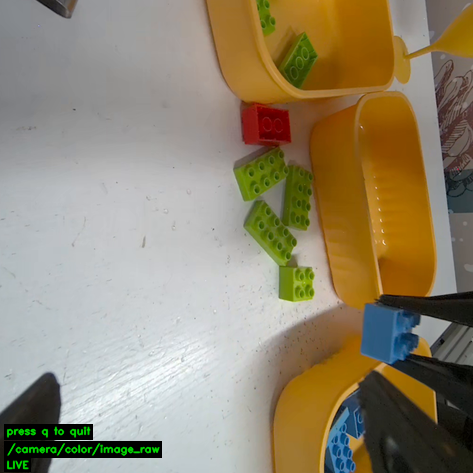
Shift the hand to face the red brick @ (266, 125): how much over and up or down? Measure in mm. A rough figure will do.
Right by 60 millimeters and up by 14 millimeters

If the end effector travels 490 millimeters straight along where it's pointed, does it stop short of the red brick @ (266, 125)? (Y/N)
N

